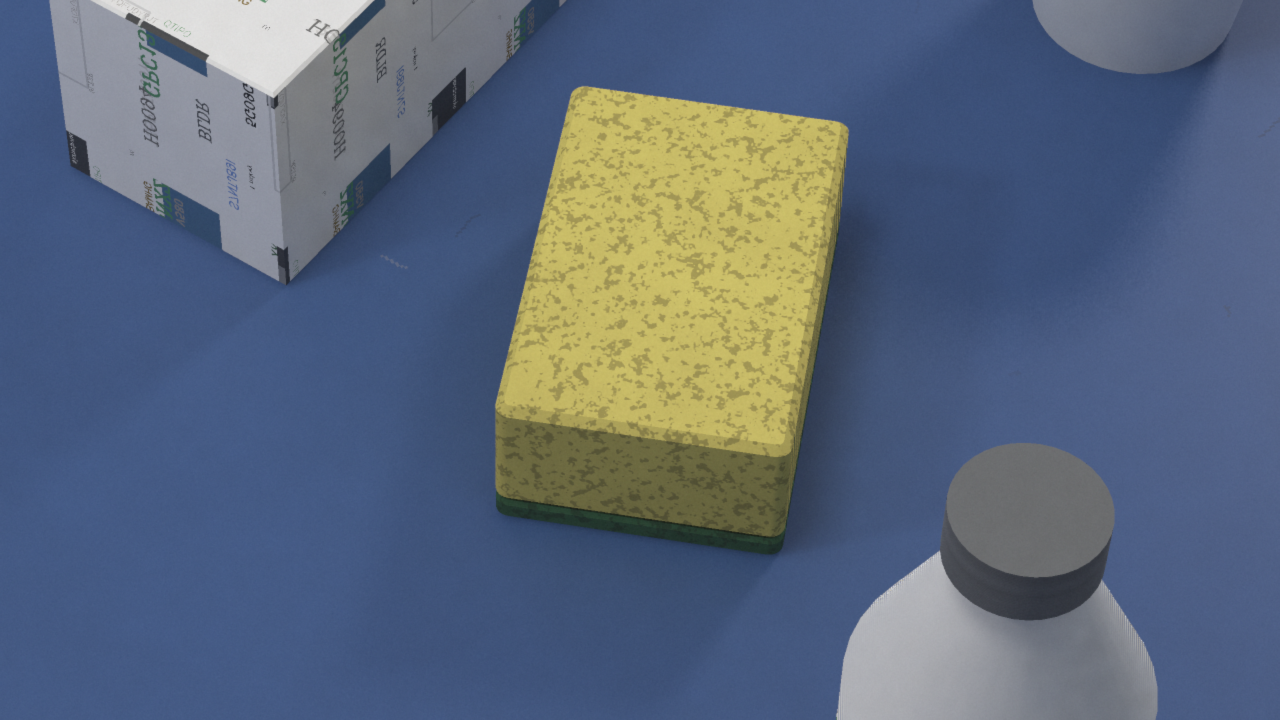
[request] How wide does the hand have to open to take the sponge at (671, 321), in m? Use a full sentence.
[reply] The sponge at (671, 321) measures 0.070 m across.
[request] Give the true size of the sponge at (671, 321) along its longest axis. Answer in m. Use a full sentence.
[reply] The estimate for the length of the sponge at (671, 321) is 0.110 m.
